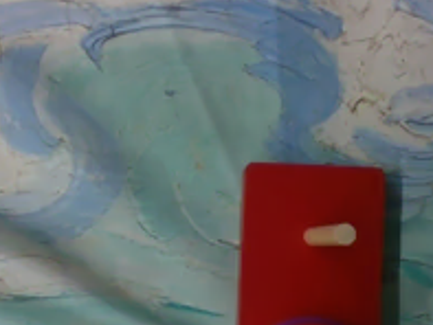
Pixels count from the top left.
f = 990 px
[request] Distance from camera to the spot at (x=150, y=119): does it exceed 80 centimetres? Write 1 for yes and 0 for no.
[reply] 0
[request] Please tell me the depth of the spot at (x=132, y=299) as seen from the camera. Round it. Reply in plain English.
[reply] Somewhere near 42 centimetres.
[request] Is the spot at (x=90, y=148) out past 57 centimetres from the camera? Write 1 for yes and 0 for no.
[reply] 0
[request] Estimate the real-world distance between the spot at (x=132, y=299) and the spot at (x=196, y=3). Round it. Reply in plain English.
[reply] 13 centimetres
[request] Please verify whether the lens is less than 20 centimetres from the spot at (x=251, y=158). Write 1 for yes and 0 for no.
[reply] 0
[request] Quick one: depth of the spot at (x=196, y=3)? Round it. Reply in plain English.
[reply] Somewhere near 44 centimetres.
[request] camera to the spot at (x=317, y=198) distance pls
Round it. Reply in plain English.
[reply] Roughly 43 centimetres.
